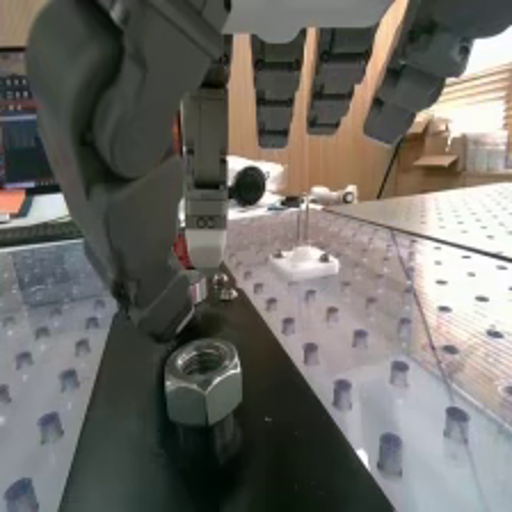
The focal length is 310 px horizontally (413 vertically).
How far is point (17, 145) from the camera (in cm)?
91.0
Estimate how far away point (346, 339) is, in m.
0.138
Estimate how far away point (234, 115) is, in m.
2.544
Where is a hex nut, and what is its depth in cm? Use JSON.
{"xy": [206, 401], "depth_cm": 7.2}
